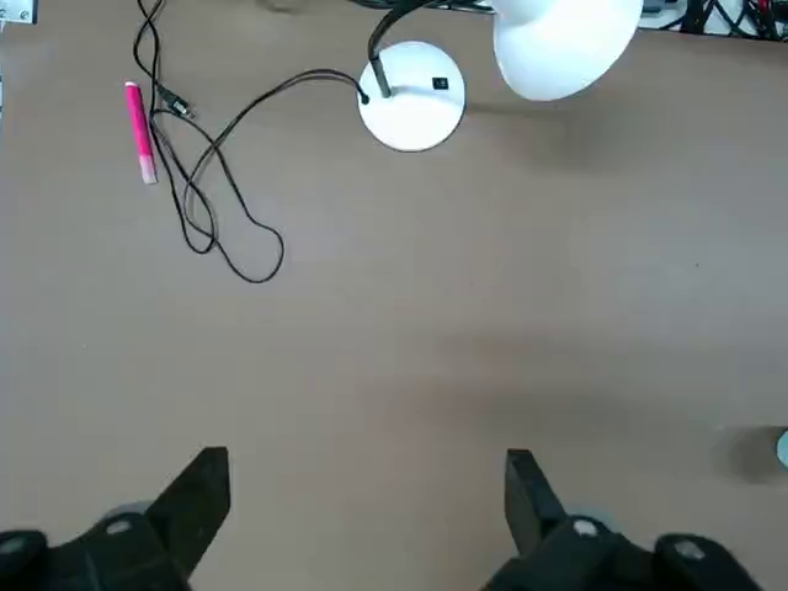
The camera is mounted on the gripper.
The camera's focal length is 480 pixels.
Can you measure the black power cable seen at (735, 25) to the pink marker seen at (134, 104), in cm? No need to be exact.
Close to 79 cm.
